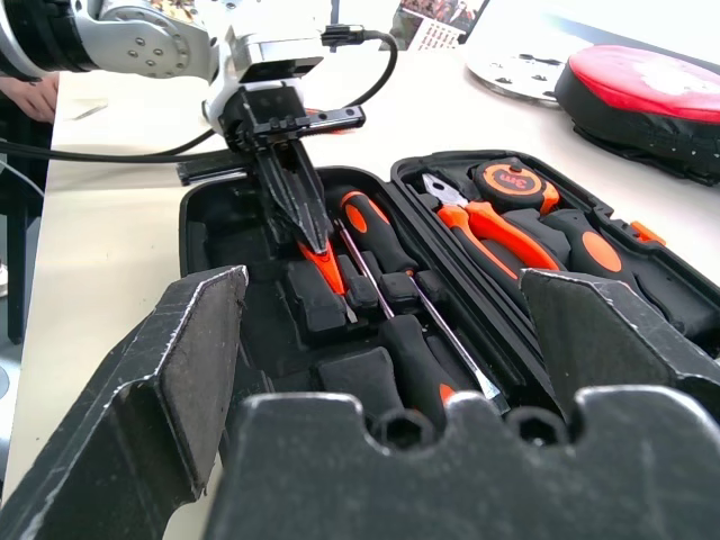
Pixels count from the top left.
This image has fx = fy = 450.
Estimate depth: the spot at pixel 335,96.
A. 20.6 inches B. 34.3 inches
A. 20.6 inches
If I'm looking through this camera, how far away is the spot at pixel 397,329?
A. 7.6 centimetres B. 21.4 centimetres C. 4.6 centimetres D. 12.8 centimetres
B. 21.4 centimetres
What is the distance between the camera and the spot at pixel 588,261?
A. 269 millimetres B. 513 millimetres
A. 269 millimetres
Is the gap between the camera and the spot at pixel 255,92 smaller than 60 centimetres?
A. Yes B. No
A. Yes
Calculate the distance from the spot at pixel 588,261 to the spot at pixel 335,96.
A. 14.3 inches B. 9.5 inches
A. 14.3 inches
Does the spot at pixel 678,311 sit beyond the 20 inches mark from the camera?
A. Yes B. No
B. No
